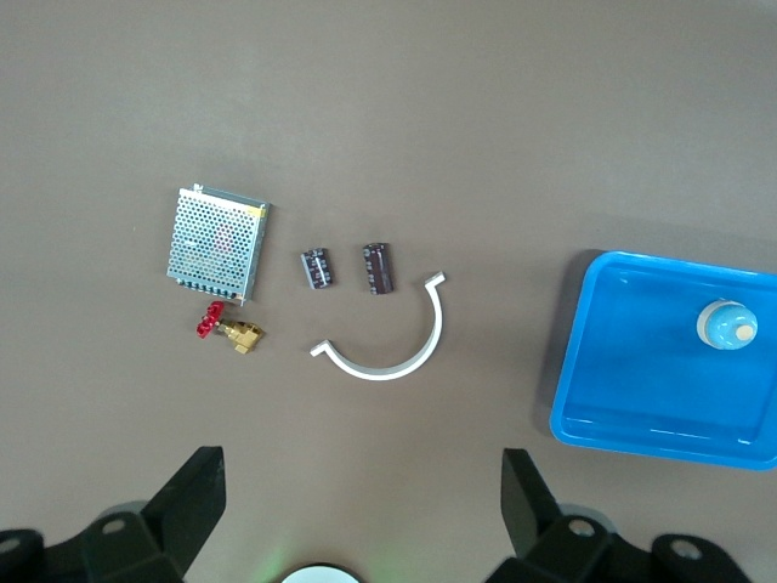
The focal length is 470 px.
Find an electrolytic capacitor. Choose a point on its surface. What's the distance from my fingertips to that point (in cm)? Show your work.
Where the fingertips would meet: at (362, 474), depth: about 16.4 cm
Electrolytic capacitor: at (376, 252), depth: about 58.3 cm
Ahead = object depth - fingertip depth = 58.3 - 16.4 = 41.9 cm
Right of the fingertips: about -0.9 cm
Down from the fingertips: about -11.7 cm
Total distance = sqrt(ahead^2 + right^2 + down^2) = sqrt(41.9^2 + (-0.9)^2 + (-11.7)^2) = 43.5 cm
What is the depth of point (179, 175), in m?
0.59
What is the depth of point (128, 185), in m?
0.59
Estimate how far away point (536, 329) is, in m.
0.63
